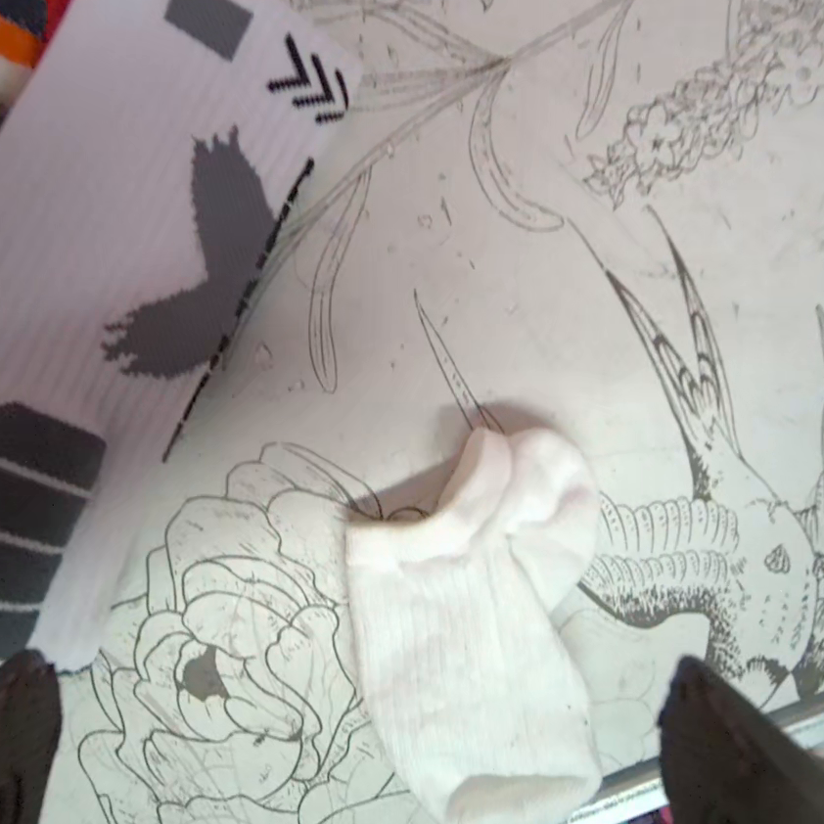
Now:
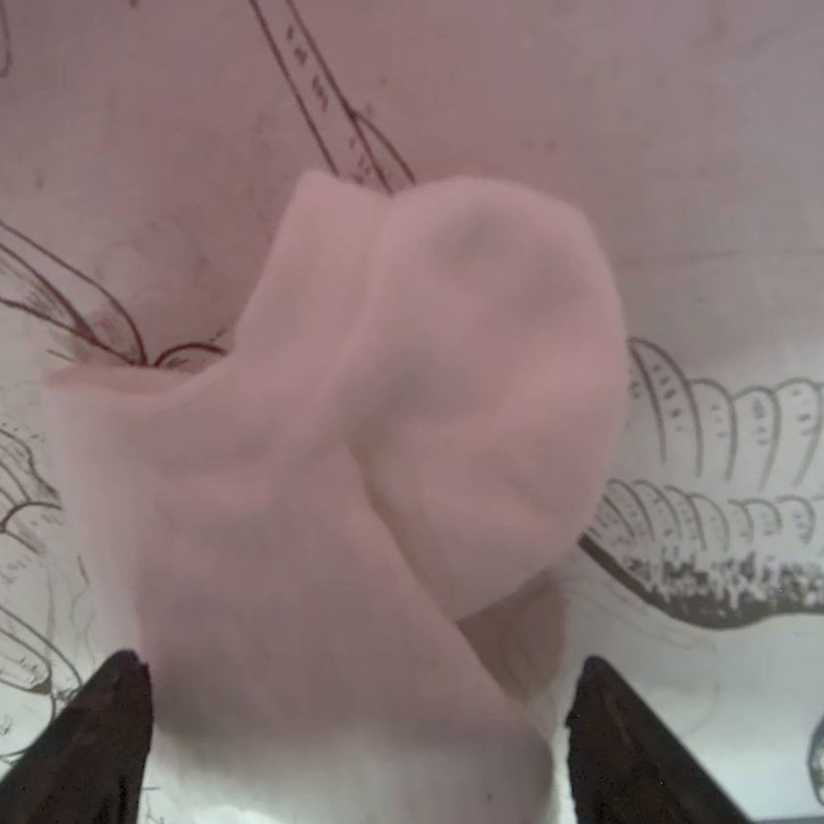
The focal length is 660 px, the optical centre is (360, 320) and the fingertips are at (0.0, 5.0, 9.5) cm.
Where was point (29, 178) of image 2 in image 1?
[336, 436]
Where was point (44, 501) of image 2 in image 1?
[318, 603]
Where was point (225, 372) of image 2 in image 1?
[444, 516]
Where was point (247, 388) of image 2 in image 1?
[455, 522]
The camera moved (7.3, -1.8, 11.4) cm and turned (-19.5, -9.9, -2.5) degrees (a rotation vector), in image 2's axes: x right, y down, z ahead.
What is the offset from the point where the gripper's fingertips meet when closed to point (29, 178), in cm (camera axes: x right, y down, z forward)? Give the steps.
Same point in image 1: (336, 436)
Lens distortion: small
Without the rotation = (336, 436) rotated by (19.5, 9.9, 2.5) degrees = (452, 210)
Parallax in x = 452 - 29 = 423 px
Pixels from centre = 452 - 360 = 92 px
Depth = (focal length * move right - pixels from centre * move ahead) / parallax = (660 * 7.3 - 92 * 11.4) / 423 = (4818 - 1048.8) / 423 = 3769.2 / 423 = 8.9 cm
Right of the camera = (x - centre x) * depth / focal length = (29 - 360) * 8.9 / 660 = -4.5 cm
Down from the camera = (y - centre y) * depth / focal length = (178 - 320) * 8.9 / 660 = -1.9 cm
From the fingertips = (right, down, depth) - fingertips = (-4.5, -1.9, 8.9) - (0.0, 5.0, 9.5) = (-4.5, -6.9, -0.6) cm
Would closing now pinch that exact spot? no
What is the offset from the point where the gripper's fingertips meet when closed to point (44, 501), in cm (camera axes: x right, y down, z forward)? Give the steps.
Same point in image 1: (318, 603)
Lens distortion: small
Without the rotation = (318, 603) rotated by (19.5, 9.9, 2.5) degrees = (426, 363)
Parallax in x = 426 - 44 = 382 px
Pixels from centre = 426 - 360 = 66 px
Depth = (focal length * move right - pixels from centre * move ahead) / parallax = (660 * 7.3 - 66 * 11.4) / 382 = (4818 - 752.4) / 382 = 4065.6 / 382 = 10.6 cm
Right of the camera: about -5.1 cm
Down from the camera: about 2.7 cm
From the fingertips = (right, down, depth) - fingertips = (-5.1, 2.7, 10.6) - (0.0, 5.0, 9.5) = (-5.1, -2.3, 1.1) cm
Would closing now pinch that exact spot? no
